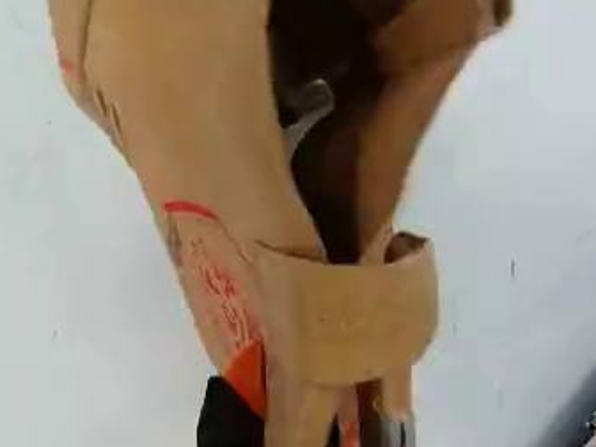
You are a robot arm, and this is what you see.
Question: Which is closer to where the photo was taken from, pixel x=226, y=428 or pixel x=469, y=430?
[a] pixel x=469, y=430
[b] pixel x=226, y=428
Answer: b

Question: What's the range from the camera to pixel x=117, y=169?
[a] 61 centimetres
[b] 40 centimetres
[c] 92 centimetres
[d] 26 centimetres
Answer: b

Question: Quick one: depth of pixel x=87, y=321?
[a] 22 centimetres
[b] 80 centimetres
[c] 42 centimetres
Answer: c

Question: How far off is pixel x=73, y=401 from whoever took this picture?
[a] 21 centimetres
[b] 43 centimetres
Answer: b

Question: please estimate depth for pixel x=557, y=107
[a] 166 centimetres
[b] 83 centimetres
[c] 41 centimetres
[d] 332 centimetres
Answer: c

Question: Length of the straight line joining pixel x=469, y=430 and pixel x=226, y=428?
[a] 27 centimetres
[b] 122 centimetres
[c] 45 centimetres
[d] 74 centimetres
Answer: c

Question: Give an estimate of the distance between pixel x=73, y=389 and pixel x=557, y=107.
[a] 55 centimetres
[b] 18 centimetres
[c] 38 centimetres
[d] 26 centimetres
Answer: a

